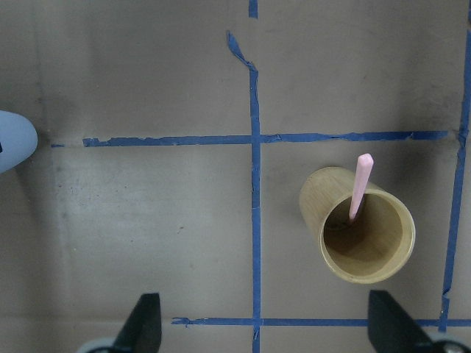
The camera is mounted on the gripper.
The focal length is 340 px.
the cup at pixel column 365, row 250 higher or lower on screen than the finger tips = higher
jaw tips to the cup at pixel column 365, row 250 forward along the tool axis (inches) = 7
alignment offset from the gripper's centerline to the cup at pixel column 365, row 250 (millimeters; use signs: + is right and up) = 114, -31
